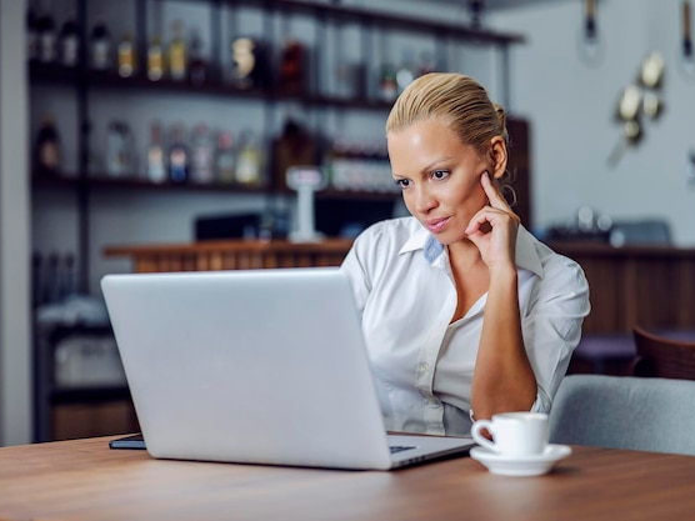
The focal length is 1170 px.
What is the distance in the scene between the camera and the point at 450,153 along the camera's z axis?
1.90m

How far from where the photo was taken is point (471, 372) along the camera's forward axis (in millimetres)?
1909

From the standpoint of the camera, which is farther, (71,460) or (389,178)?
(389,178)

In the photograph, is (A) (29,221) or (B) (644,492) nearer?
(B) (644,492)

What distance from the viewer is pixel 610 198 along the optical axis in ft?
23.9

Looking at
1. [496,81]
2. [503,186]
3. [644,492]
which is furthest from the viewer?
[496,81]

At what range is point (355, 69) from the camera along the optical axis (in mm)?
6949

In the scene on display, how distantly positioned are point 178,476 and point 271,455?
114 mm

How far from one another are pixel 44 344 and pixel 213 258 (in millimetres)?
1290

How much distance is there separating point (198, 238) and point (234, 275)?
373 centimetres

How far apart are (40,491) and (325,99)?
5.46m

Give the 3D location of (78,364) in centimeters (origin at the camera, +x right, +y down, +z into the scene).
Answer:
(-119, 46, 521)

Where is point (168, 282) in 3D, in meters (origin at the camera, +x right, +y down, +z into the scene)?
(-0.21, 0.03, 1.40)

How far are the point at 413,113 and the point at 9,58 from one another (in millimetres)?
3674

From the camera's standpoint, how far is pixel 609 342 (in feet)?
13.9

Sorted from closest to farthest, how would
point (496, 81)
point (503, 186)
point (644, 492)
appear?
point (644, 492) < point (503, 186) < point (496, 81)

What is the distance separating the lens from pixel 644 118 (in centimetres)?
707

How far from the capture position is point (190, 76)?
6173mm

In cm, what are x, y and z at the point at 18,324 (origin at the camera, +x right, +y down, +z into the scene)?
(-143, 28, 511)

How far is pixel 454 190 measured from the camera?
1.90 meters

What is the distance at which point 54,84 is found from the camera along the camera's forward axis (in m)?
5.71

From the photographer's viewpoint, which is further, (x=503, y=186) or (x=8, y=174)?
(x=8, y=174)

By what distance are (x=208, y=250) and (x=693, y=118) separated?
3661 millimetres
